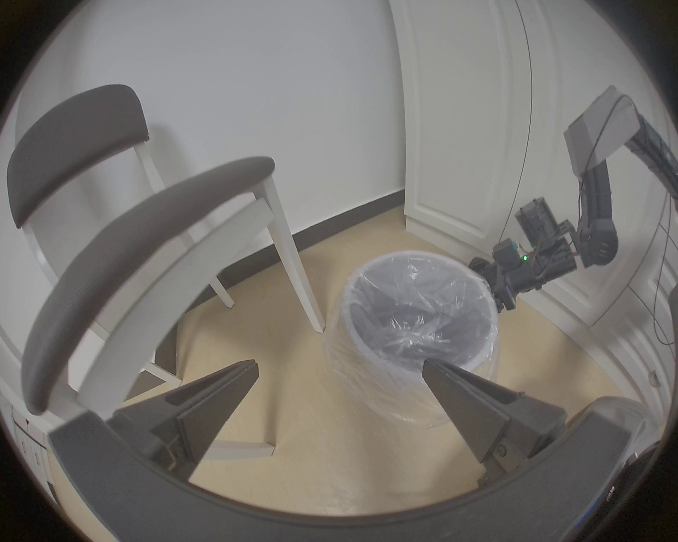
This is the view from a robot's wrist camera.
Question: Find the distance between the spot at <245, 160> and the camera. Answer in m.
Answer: The spot at <245, 160> sits about 0.202 m away.

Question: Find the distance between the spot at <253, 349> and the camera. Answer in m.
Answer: The spot at <253, 349> sits about 0.478 m away.

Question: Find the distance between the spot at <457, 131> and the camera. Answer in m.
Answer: The spot at <457, 131> sits about 0.378 m away.

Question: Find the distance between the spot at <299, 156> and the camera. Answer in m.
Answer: The spot at <299, 156> sits about 0.589 m away.

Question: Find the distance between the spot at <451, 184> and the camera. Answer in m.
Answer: The spot at <451, 184> sits about 0.492 m away.

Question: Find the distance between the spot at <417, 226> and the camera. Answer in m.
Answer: The spot at <417, 226> sits about 0.731 m away.

